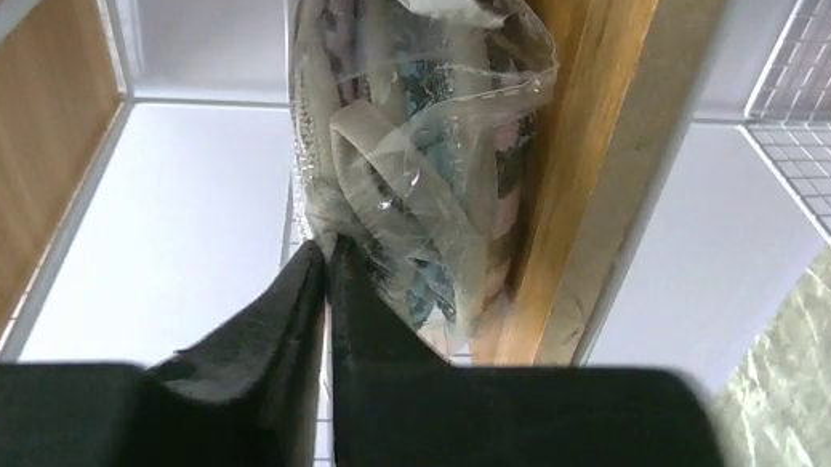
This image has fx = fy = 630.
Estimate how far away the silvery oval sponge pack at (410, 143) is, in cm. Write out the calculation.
Physical size ~ 5.3 cm
Edges: (296, 125), (523, 161)
Apparent size = sqrt((523 - 296)**2 + (161 - 125)**2) = 230 px
Depth = focal length * physical size / apparent size = 630 * 5.3 / 230 = 14.5 cm
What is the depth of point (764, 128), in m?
0.326
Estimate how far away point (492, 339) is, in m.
0.164
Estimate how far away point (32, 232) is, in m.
0.234
